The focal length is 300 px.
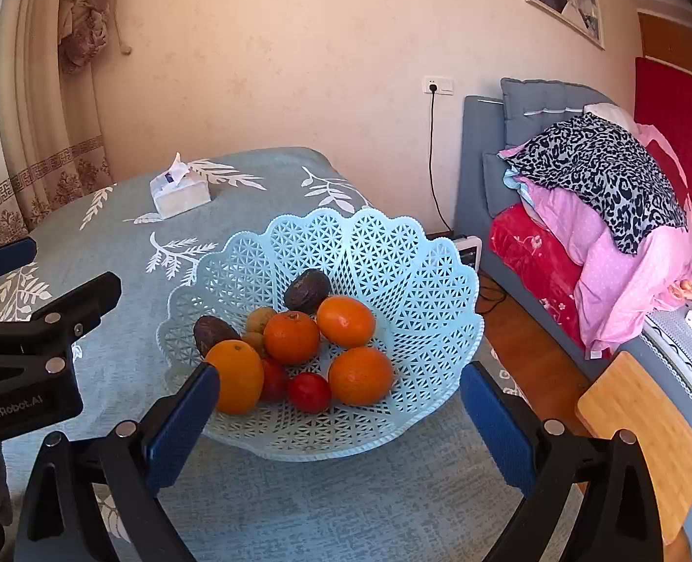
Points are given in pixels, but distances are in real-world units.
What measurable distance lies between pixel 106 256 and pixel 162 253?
0.388 ft

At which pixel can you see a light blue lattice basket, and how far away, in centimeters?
(389, 255), 25.7 centimeters

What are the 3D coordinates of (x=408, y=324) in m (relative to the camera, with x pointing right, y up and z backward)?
(0.047, -0.033, -0.221)

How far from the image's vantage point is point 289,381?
186 millimetres

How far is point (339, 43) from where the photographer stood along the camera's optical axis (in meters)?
0.98

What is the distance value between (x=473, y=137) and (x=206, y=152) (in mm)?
1274

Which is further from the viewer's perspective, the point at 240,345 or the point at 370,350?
the point at 370,350

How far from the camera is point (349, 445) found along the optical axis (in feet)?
0.40

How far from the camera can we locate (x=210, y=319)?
0.617 ft

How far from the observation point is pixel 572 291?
91.9 cm

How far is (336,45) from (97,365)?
4.397ft

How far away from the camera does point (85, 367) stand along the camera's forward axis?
0.20 meters

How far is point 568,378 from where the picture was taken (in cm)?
93.8

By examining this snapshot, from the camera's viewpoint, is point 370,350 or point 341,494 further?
point 370,350

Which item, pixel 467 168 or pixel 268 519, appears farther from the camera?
pixel 467 168

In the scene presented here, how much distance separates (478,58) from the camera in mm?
1138

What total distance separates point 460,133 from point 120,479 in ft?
5.57

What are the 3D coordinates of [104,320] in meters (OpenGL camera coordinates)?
(-0.260, -0.042, -0.246)

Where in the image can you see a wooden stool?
(643, 430)
